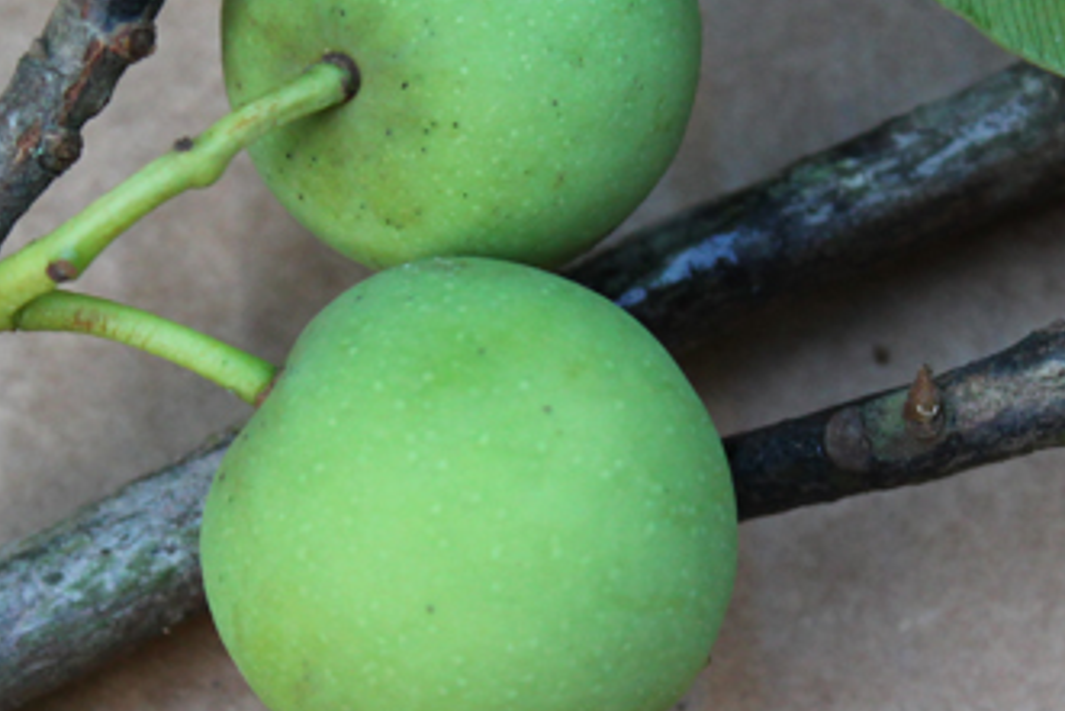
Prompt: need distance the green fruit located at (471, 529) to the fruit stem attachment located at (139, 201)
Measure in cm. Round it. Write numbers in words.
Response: Two centimetres.

